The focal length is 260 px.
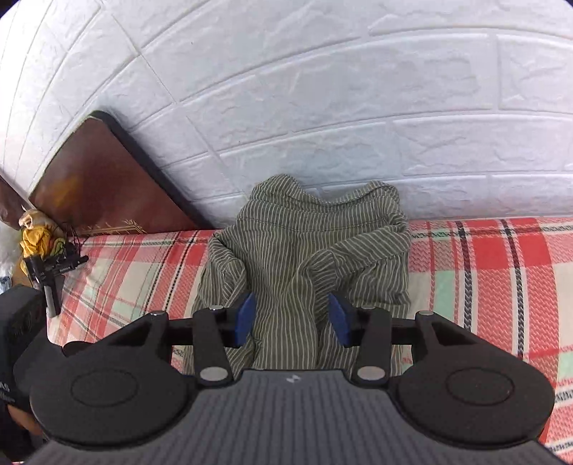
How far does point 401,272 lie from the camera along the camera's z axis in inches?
7.59

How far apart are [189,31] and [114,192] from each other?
12.87 inches

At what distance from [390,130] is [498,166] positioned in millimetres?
119

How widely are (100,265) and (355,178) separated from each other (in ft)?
1.823

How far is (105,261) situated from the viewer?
0.491m

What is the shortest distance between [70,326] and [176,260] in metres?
0.375

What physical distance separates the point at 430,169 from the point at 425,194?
0.035m

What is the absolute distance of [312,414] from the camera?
0.141 ft

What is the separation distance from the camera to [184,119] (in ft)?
0.832

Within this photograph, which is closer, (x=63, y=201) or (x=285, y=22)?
(x=285, y=22)

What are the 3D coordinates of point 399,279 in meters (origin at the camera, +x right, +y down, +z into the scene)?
(0.082, 0.033, 0.189)

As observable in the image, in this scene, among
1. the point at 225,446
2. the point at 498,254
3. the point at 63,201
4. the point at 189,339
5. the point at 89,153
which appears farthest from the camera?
the point at 63,201

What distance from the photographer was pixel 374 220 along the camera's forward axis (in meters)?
0.239

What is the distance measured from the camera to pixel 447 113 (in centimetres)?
17.9

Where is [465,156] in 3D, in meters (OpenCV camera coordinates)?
(0.163, -0.074, 0.206)

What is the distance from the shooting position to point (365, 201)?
0.250 metres

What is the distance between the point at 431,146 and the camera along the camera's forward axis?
0.693 ft

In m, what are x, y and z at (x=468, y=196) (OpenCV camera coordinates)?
(0.192, -0.042, 0.244)

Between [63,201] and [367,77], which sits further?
[63,201]

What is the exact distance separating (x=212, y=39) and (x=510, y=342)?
0.336 meters

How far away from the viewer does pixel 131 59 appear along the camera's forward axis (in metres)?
0.193

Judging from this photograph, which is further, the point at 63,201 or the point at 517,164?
the point at 63,201

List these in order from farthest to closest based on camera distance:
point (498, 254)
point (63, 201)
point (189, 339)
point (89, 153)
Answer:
point (63, 201), point (89, 153), point (498, 254), point (189, 339)
